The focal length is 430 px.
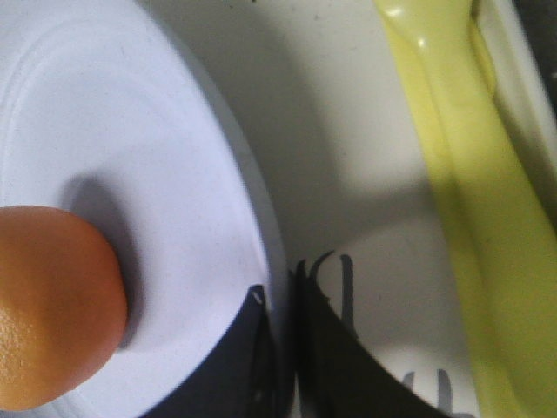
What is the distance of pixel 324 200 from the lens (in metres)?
0.135

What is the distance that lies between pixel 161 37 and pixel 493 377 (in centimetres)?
13.6

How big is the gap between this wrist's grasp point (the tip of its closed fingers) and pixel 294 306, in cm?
1.7

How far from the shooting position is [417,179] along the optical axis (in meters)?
0.119

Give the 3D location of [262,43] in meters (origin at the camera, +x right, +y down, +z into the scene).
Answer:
(-0.004, -0.052, 0.145)

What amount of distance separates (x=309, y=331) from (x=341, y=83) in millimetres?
76

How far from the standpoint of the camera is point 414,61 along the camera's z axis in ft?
0.368

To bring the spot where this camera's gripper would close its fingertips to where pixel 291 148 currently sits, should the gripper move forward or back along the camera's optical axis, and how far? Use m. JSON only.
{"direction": "forward", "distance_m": 0.025}

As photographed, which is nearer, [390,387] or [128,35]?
[390,387]

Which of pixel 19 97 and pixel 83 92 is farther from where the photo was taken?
pixel 19 97

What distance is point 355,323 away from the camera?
13.1 cm

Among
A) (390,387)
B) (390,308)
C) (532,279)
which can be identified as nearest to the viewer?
(390,387)

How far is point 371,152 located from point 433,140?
0.020 meters

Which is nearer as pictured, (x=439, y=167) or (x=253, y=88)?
(x=439, y=167)

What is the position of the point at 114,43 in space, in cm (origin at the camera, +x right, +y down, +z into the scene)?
(-5.5, -5.3, 14.8)

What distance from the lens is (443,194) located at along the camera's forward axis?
0.110 metres

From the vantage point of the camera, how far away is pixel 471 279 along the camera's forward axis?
10.7cm

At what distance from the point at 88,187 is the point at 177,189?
0.049 metres

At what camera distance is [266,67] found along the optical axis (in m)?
0.145

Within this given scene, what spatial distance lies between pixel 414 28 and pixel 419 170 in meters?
0.037

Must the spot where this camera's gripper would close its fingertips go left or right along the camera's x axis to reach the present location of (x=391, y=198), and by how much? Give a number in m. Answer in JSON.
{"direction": "right", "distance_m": 0.030}

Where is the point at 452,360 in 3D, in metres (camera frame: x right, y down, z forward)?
(0.047, 0.043, 0.115)

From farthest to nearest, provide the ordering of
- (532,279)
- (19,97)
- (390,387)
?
(19,97) → (532,279) → (390,387)

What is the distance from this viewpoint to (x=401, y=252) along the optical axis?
122 millimetres

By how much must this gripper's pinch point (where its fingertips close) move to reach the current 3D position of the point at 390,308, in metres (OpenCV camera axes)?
(0.030, 0.000, 0.008)

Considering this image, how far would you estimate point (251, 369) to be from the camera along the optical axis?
7.4 centimetres

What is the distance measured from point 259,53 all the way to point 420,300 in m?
0.094
